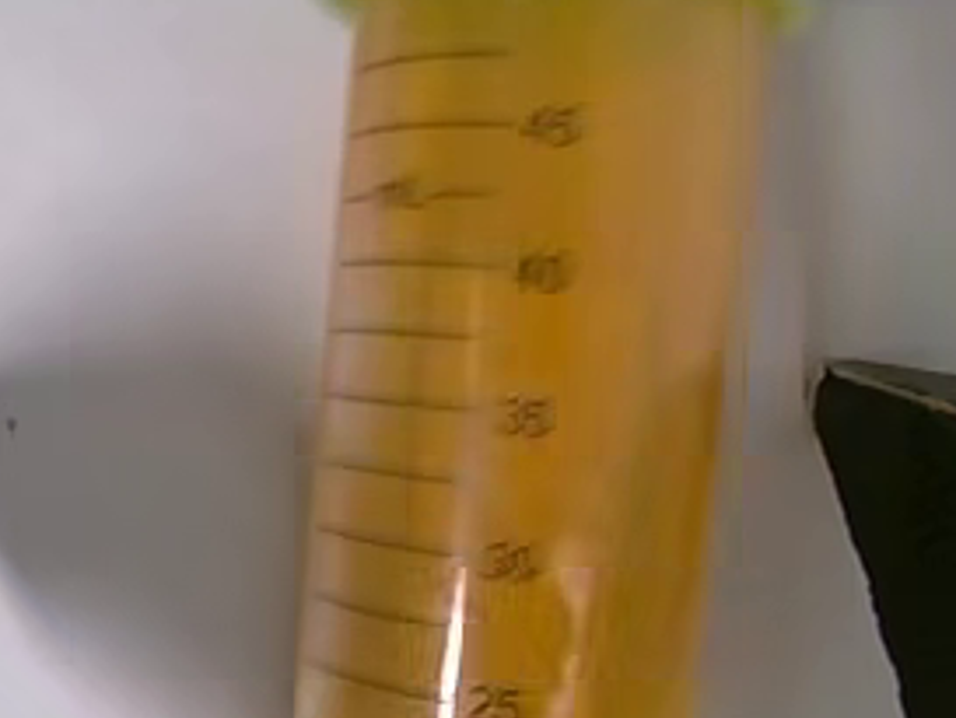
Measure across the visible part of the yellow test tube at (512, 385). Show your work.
Actual size: about 2.6 cm
Edges: (325, 378), (723, 393)
Size in pixels = sqrt((723 - 325)^2 + (393 - 378)^2) = 398 px
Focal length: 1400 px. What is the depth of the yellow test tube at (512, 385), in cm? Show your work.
Depth = focal length * actual size / size in pixels = 1400 * 2.6 / 398 = 9.1 cm
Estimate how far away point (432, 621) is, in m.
0.090
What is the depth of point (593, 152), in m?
0.085
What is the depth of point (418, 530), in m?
0.090
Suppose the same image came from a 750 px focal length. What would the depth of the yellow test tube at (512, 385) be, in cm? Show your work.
Depth = focal length * actual size / size in pixels = 750 * 2.6 / 398 = 4.9 cm
